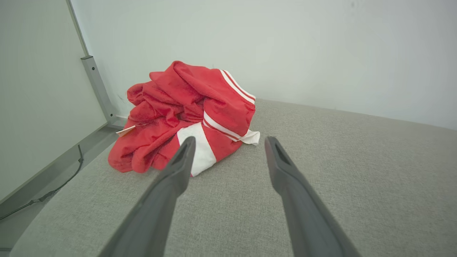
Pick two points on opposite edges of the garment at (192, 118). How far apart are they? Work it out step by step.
True size ≈ 17.4 cm
Edges: (129, 115), (249, 122)
Size in pixels = sqrt((249 - 129)^2 + (122 - 115)^2) = 120 px
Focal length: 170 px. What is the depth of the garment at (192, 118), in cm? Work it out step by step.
Distance from the camera = focal length * true size / size in pixels = 170 * 17.4 / 120 = 24.6 cm
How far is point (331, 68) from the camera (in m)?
0.528
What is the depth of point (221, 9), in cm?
51.4
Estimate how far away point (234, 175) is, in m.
0.239
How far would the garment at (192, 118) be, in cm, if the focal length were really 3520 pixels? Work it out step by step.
Distance from the camera = focal length * true size / size in pixels = 3520 * 17.4 / 120 = 510.4 cm
